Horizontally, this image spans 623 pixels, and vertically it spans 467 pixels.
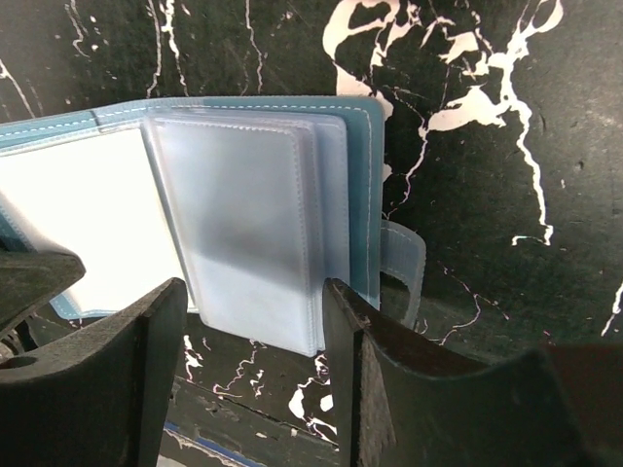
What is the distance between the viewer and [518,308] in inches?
5.80

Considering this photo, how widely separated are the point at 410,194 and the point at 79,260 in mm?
139

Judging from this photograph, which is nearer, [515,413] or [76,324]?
[515,413]

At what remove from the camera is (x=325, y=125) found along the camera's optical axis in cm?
12.3

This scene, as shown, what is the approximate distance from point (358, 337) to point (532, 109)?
0.243 ft

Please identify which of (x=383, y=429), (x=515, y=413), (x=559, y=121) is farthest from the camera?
(x=559, y=121)

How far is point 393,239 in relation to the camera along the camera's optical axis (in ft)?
0.475

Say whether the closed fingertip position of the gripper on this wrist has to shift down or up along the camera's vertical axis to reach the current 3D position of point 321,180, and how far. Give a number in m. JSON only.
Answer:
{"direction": "up", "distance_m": 0.036}

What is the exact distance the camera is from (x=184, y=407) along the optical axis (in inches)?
10.74

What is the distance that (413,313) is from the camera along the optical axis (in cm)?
16.1

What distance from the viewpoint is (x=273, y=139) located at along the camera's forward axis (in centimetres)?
12.4

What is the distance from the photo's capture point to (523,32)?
104 millimetres

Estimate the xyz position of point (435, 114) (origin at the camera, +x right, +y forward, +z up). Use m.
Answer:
(0.034, 0.120, 0.033)

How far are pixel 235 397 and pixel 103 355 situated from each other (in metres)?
0.181

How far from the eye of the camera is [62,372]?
2.45 inches

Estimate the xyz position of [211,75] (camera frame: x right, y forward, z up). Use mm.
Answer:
(-32, 134, 51)

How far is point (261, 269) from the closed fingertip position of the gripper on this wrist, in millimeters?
10

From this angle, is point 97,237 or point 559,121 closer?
point 559,121

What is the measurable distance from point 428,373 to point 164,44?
0.125 m

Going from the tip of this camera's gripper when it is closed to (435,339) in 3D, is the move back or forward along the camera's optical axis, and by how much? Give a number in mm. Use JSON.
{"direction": "forward", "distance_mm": 19}

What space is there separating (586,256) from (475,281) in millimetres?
32

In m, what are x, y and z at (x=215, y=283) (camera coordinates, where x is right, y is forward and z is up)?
(-0.039, 0.170, -0.021)

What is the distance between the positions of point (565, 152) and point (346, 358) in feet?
0.258

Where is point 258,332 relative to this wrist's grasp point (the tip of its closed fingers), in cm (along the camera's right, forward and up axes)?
(-0.1, 2.9, -2.3)

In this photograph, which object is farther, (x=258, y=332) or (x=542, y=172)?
(x=258, y=332)

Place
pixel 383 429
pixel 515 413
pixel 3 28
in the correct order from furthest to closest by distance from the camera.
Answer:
1. pixel 3 28
2. pixel 383 429
3. pixel 515 413

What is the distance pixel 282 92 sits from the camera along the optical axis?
130 mm
